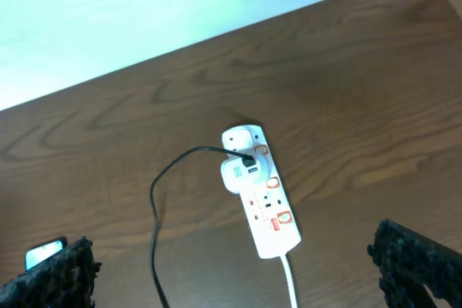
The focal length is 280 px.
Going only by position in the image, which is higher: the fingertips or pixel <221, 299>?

the fingertips

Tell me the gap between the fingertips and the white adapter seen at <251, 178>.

30.9 centimeters

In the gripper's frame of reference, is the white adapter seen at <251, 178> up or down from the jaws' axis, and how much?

12.9 centimeters down

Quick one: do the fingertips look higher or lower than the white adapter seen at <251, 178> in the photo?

lower

